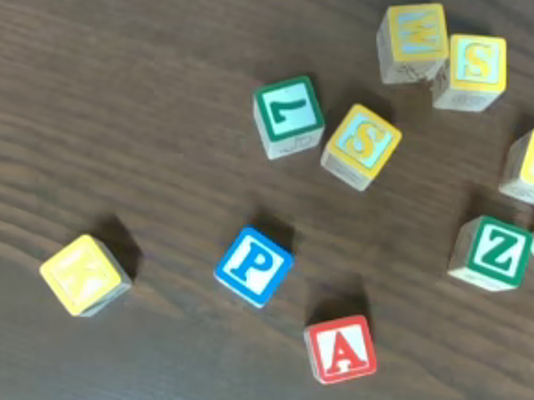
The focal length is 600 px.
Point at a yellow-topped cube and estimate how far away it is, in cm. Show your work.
Location: (410, 39)
Edges: (409, 7), (415, 80)
Size in the image = √((415 - 409)² + (80 - 7)²) = 73 px
Real size ≈ 3.8 cm
Depth = focal length · real size / size in the image = 600 · 3.8 / 73 = 31.2 cm
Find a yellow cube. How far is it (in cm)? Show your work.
Location: (84, 276)
Edges: (63, 248), (106, 304)
Size in the image = √((106 - 63)² + (304 - 248)²) = 71 px
Real size ≈ 3.5 cm
Depth = focal length · real size / size in the image = 600 · 3.5 / 71 = 29.6 cm
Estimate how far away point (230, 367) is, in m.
0.327
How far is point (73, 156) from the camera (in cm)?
33.3
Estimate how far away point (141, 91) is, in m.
0.338
